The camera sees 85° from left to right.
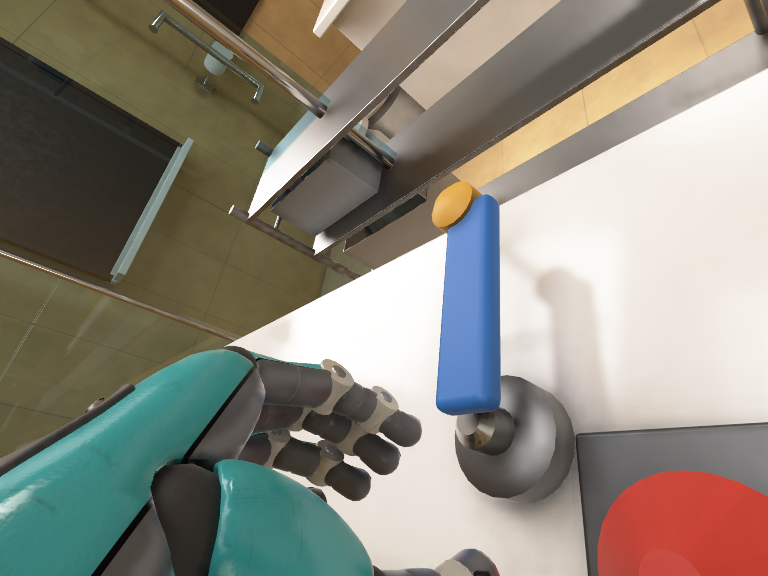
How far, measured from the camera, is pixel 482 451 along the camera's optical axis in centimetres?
23.2

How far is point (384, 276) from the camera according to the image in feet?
1.508

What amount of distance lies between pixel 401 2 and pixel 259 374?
182.6 centimetres

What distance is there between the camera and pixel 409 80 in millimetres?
1824

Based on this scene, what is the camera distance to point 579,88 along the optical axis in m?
0.580

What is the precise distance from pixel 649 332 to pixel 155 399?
0.243 metres

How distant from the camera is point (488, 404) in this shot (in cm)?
20.7

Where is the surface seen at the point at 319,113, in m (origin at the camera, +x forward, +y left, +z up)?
(0.818, 0.126, 0.340)

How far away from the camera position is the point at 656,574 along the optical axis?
0.389ft

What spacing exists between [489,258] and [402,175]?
0.649 meters

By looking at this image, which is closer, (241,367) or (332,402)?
(241,367)

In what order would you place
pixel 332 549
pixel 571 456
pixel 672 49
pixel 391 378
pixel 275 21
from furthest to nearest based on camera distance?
pixel 275 21 > pixel 672 49 > pixel 391 378 > pixel 571 456 > pixel 332 549

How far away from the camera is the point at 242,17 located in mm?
2134

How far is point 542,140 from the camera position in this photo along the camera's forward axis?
1.657 metres

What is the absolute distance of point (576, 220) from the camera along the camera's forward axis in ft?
0.970

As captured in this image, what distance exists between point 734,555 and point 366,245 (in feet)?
3.161

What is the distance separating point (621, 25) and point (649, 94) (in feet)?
1.009

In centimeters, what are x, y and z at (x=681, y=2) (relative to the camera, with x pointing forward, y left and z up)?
(49.8, -35.3, 33.9)

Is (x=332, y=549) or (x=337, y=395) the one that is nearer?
(x=332, y=549)

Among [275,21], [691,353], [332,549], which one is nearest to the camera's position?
[332,549]

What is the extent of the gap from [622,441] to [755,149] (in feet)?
0.566

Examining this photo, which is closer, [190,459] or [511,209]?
[190,459]

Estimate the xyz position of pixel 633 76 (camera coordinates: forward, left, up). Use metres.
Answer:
(1.442, -0.857, 0.727)
